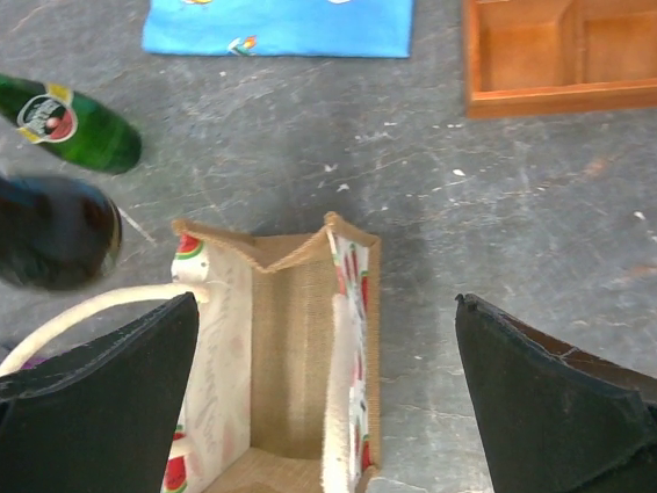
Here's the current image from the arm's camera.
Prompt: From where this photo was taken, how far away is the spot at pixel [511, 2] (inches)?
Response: 15.4 in.

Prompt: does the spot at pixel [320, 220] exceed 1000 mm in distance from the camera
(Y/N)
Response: N.

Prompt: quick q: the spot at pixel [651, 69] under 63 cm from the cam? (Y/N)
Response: Y.

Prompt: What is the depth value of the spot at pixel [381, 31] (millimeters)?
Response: 447 mm.

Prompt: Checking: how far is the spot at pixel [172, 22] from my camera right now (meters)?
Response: 0.494 m.

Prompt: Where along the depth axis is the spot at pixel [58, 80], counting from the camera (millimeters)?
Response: 528 mm.

